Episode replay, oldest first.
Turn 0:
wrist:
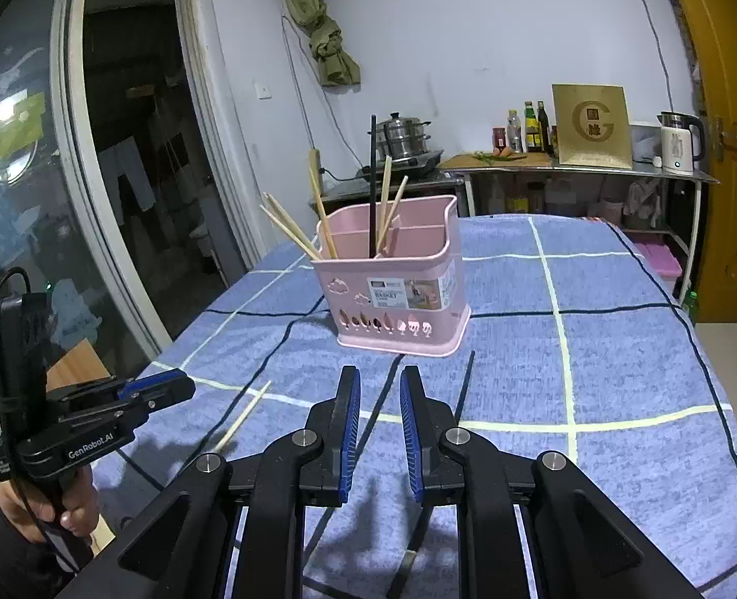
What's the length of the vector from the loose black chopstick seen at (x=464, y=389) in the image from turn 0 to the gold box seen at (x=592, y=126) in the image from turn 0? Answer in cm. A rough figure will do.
110 cm
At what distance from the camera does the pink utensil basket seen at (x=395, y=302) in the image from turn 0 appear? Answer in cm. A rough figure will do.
30 cm
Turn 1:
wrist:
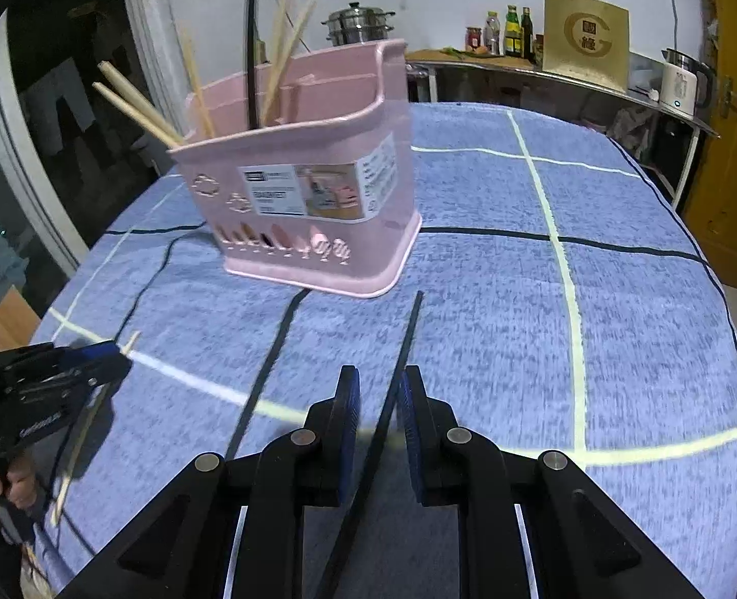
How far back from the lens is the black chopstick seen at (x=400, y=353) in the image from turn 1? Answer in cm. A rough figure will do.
16 cm
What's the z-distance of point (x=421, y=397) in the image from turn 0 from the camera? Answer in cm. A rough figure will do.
10 cm
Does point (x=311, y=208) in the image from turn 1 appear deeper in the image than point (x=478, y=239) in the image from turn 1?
no
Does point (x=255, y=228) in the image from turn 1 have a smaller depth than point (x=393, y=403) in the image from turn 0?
yes
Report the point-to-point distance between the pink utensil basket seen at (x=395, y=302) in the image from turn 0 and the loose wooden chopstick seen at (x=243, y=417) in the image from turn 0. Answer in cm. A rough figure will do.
20 cm
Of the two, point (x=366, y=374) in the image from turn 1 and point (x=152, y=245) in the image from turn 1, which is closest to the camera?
point (x=366, y=374) in the image from turn 1
